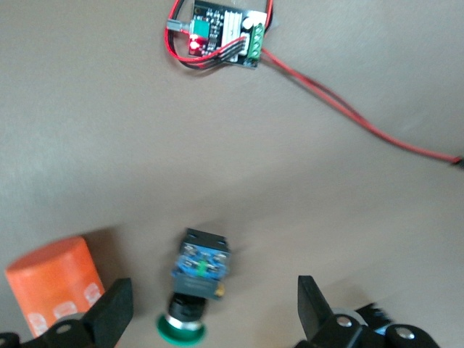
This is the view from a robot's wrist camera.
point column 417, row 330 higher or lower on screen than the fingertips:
lower
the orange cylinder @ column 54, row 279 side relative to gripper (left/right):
left
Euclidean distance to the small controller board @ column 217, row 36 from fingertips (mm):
157
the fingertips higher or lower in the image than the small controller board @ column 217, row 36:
lower
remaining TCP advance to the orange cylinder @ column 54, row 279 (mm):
12
